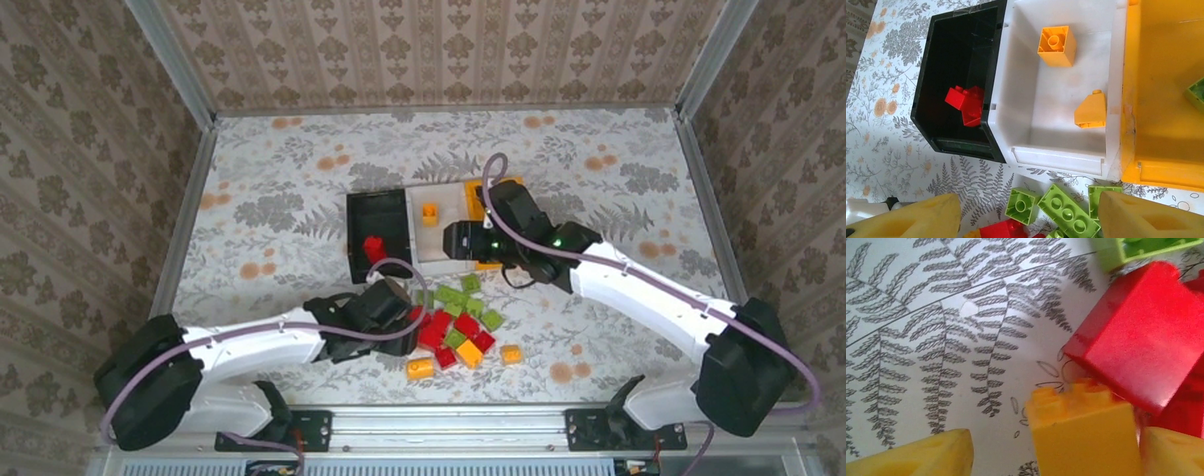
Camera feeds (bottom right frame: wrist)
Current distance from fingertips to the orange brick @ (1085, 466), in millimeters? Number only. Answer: 16
